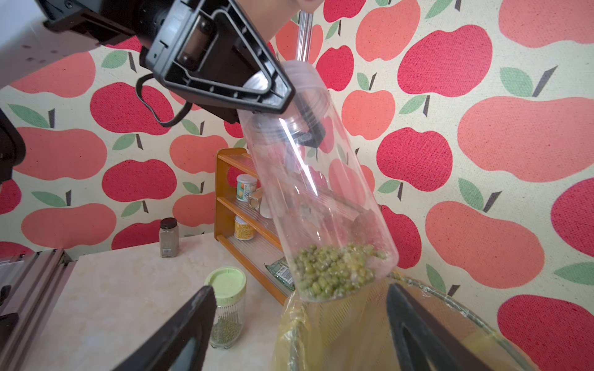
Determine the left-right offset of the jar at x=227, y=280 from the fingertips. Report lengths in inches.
left 5.8 in

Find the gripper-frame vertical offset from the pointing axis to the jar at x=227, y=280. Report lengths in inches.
down 10.7 in

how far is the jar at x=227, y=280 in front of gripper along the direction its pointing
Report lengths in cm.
22.9 cm

